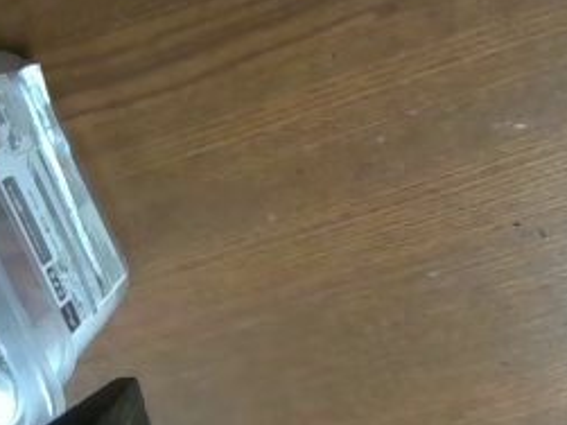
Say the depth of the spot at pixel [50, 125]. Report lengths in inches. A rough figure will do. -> 12 inches
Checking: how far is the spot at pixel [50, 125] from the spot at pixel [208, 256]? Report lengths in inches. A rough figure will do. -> 3 inches
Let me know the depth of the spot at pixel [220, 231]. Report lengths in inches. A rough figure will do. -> 12 inches
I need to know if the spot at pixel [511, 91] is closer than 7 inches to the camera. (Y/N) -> N
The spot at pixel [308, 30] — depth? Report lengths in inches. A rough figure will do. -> 11 inches
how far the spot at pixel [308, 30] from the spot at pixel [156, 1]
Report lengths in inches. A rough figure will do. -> 2 inches
